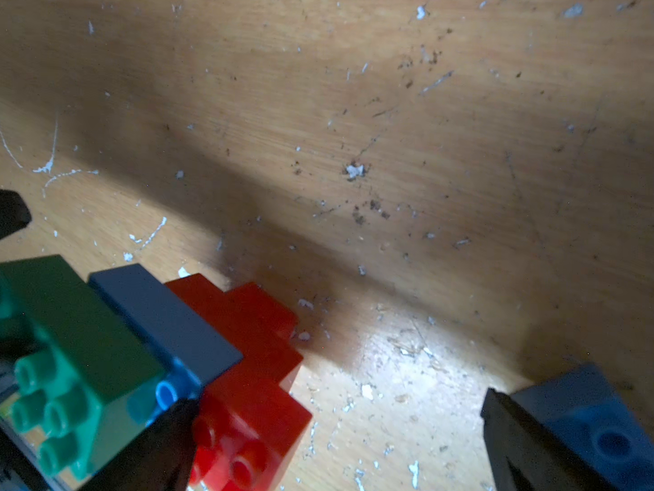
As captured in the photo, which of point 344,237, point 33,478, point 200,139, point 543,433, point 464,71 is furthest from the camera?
point 33,478

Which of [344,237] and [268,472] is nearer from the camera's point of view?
[268,472]

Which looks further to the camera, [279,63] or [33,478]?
[33,478]

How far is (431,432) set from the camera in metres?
0.124

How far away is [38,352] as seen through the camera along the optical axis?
0.281ft

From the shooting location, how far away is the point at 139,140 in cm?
17.4

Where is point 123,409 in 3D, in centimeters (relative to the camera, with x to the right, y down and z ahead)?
(-5.6, 4.2, 8.4)

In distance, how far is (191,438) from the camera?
97 millimetres

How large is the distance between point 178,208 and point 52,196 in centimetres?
12.6

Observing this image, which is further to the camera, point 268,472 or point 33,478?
point 33,478

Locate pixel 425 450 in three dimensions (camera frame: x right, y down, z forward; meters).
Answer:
(0.041, 0.079, 0.126)

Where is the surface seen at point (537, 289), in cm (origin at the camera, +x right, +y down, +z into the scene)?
(7.1, 1.4, 10.1)

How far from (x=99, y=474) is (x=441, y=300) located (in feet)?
0.357

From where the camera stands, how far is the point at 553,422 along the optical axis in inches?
3.41

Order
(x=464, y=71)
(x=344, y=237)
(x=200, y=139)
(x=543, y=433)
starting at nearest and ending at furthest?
(x=543, y=433), (x=464, y=71), (x=344, y=237), (x=200, y=139)

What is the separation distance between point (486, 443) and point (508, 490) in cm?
1.4

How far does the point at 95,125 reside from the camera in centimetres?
18.8

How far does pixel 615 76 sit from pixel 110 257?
0.258 m

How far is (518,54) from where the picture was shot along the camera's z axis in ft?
0.311

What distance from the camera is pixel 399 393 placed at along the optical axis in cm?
12.7

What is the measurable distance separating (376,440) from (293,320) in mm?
61

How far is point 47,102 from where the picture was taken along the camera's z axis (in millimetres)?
206

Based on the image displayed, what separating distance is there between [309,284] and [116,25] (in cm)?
17.5
